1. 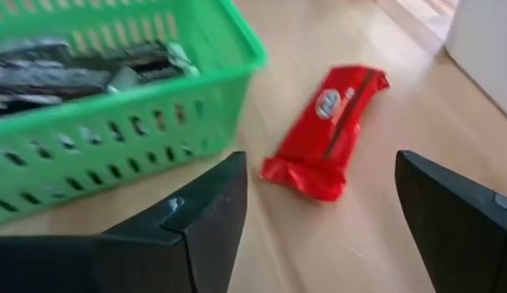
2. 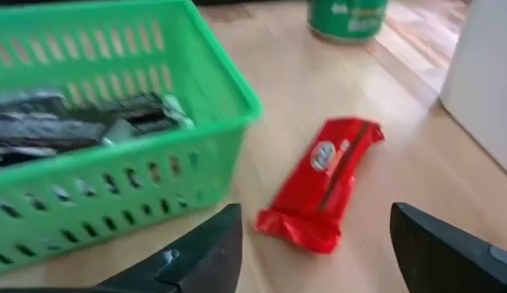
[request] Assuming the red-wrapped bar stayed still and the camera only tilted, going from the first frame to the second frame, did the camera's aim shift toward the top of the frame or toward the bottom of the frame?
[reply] toward the top of the frame
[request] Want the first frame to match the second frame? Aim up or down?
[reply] up
